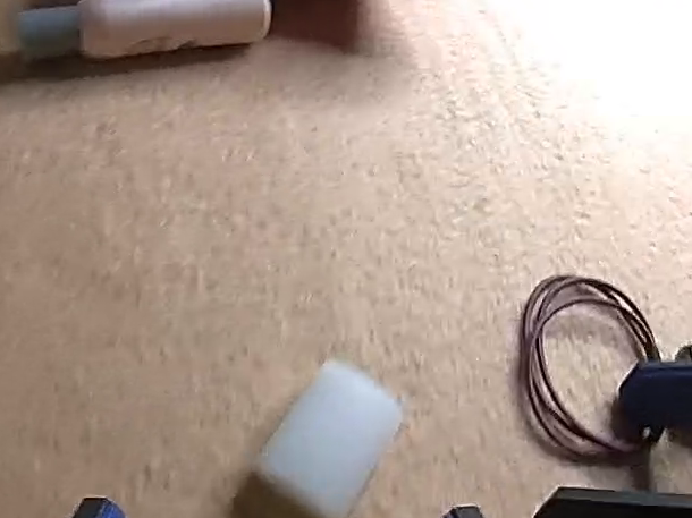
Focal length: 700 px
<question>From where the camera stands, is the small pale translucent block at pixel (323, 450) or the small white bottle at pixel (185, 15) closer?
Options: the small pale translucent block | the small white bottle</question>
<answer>the small pale translucent block</answer>
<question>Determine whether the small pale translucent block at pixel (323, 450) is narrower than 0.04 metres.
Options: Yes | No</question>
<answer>Yes</answer>
